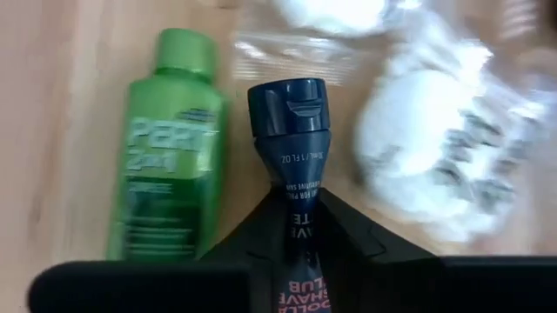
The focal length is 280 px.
Checking the surface at (546,129) against the surface at (290,275), the farther from the camera turns out to be the surface at (546,129).
The surface at (257,139) appears at a camera distance of 9.5 cm.
The direct distance between the surface at (73,236) and the surface at (257,139) works out to 8.2 cm.
